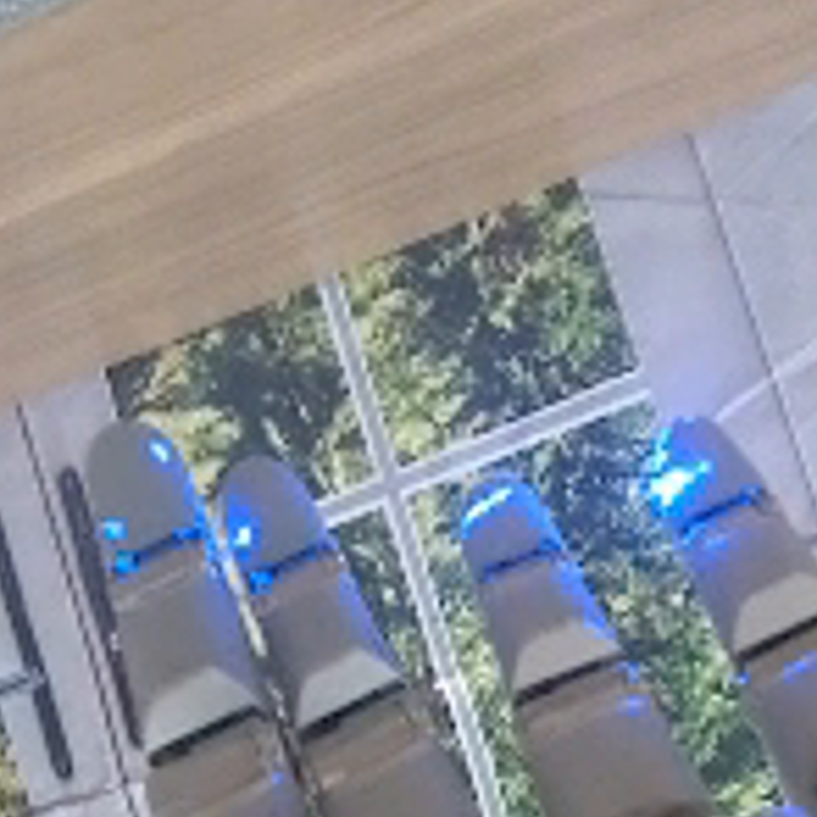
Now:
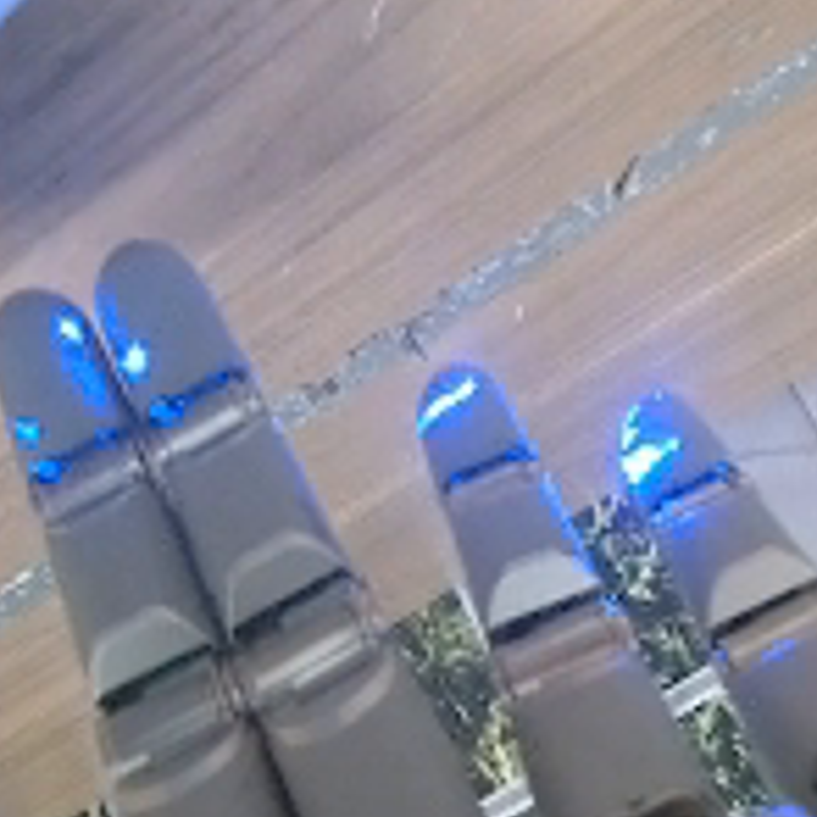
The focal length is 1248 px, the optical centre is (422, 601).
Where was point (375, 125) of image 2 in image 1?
out of view
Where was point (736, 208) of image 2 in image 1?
out of view
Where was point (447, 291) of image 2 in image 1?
out of view
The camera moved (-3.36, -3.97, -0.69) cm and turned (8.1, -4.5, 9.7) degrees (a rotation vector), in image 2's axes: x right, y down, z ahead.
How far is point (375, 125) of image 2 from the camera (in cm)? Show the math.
Same point in image 1: out of view, so can't triangulate
Depth ≈ 22.1 cm
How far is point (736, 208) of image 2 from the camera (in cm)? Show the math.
Same point in image 1: out of view, so can't triangulate
Depth ≈ 33.0 cm
